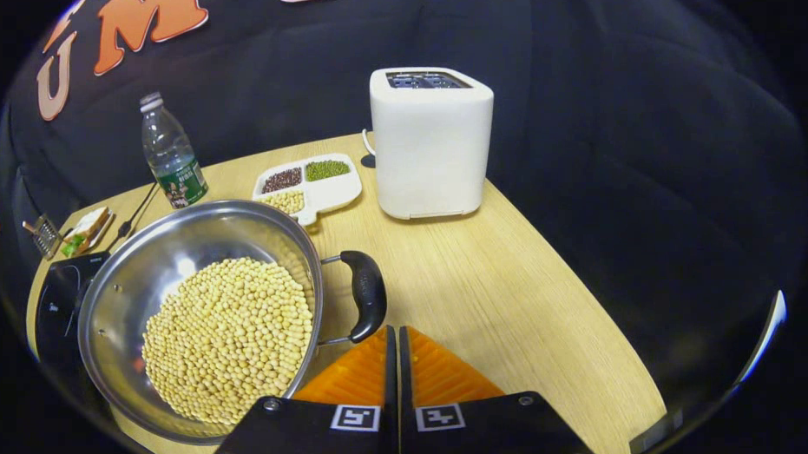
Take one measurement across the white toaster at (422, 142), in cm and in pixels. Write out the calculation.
Real size ≈ 11.2 cm
Edges: (373, 144), (490, 141)
Size in pixels = sqrt((490 - 373)^2 + (144 - 141)^2) = 117 px
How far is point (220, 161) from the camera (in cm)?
55.4
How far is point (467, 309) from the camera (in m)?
0.210
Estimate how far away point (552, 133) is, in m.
0.575
